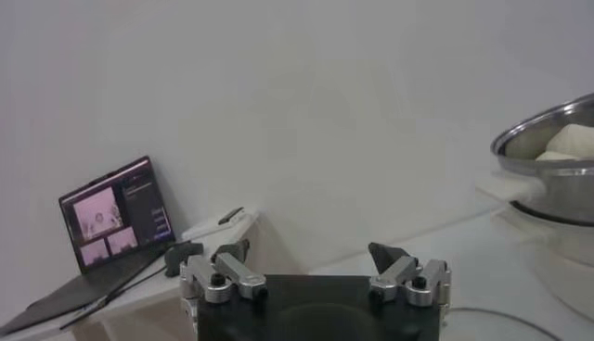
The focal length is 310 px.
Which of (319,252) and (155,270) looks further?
(319,252)

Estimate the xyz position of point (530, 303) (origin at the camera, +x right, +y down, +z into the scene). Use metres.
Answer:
(0.330, 0.187, 0.430)

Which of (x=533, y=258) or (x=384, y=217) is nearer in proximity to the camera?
(x=533, y=258)

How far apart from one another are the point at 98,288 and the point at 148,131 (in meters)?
0.41

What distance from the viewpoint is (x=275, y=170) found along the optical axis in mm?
782

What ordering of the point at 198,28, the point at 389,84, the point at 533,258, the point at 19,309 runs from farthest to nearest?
the point at 19,309 → the point at 198,28 → the point at 389,84 → the point at 533,258

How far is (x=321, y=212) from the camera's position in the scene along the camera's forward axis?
779 millimetres

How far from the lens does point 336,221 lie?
776 millimetres

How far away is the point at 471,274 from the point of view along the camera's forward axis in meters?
0.53

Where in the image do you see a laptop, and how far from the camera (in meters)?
(112, 217), 0.875 meters

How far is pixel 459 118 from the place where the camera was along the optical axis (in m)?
0.67

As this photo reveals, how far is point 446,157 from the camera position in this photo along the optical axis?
2.273 feet

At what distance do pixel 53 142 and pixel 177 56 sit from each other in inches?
19.20

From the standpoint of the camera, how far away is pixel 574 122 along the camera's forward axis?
45.3 centimetres

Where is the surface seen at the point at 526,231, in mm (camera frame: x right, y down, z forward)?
(280, 73, 370)

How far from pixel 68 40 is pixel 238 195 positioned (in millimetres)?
629

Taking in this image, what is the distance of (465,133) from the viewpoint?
2.215ft

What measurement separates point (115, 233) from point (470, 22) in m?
1.04
